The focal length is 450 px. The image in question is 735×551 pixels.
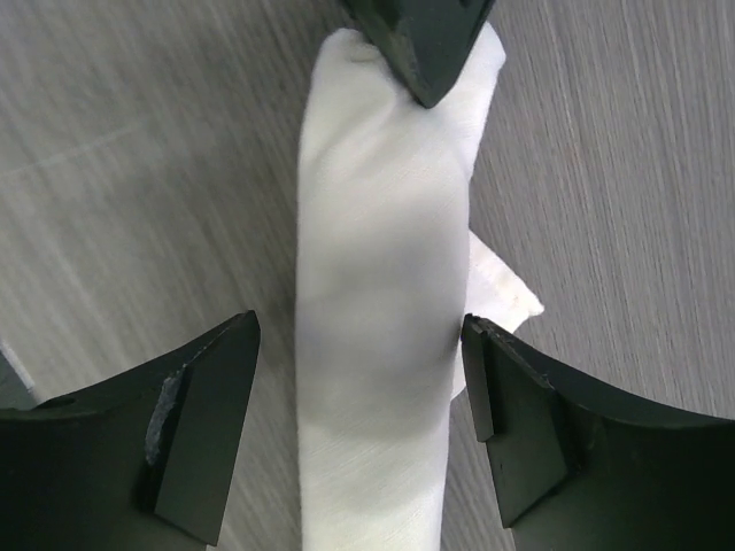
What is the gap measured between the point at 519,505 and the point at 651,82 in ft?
0.601

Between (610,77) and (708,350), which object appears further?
(708,350)

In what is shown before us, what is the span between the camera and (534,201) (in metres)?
0.186

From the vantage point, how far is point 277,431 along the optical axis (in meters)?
0.176

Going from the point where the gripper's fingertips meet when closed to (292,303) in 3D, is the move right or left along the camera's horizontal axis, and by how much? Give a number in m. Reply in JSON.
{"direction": "left", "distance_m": 0.026}

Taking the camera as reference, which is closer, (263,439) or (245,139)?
(245,139)

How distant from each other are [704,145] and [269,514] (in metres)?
0.253

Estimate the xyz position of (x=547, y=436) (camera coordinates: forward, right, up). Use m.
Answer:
(0.085, 0.034, -0.031)

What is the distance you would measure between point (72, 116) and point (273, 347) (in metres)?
0.098

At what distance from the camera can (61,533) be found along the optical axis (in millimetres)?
62

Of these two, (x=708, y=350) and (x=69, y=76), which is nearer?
(x=69, y=76)

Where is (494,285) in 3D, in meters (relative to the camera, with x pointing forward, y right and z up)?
(0.186, 0.052, -0.004)

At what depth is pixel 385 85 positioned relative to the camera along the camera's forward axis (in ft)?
0.427

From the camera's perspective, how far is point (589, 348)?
212 millimetres

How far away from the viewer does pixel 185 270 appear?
0.503 ft

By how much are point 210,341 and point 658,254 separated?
0.205m

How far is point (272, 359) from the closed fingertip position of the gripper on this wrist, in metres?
0.041

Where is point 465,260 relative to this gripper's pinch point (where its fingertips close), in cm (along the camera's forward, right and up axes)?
(0.3, 3.5, 2.3)

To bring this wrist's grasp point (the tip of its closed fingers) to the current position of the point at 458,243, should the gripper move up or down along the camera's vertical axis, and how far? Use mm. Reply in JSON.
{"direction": "up", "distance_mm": 28}

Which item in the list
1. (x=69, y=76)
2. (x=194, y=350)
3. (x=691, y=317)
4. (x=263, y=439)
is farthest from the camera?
(x=691, y=317)

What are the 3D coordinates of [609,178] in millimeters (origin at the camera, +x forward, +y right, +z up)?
(194, 104, 42)

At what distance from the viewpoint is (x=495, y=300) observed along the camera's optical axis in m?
0.188

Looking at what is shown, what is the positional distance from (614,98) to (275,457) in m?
0.203

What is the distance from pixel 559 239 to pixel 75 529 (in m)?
0.187

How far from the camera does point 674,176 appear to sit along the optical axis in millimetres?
204

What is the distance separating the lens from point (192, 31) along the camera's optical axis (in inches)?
5.44

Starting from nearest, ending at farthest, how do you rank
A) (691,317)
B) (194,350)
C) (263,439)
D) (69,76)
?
(194,350)
(69,76)
(263,439)
(691,317)
